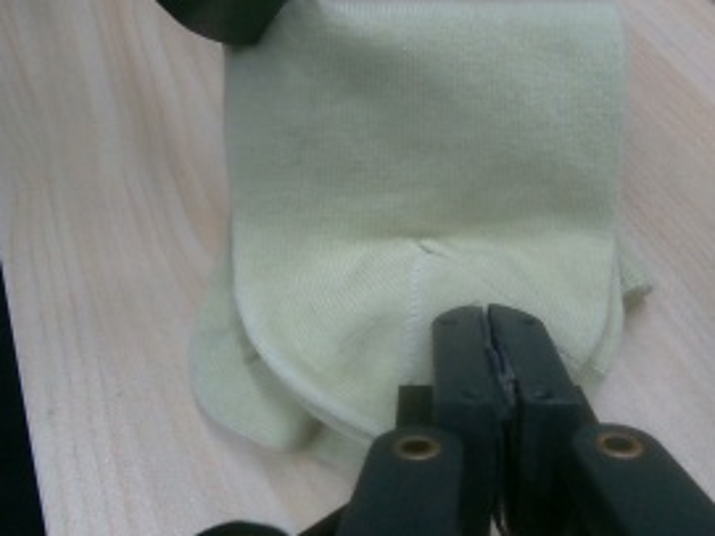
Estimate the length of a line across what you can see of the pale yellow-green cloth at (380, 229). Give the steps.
Actual size ≈ 6.8 cm
Edge pixels: (234, 228), (617, 232)
Size in the image = √((617 - 234)² + (232 - 228)²) = 383 px
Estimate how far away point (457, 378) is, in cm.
7.5
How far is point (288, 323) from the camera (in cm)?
9.6
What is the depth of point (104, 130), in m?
0.17
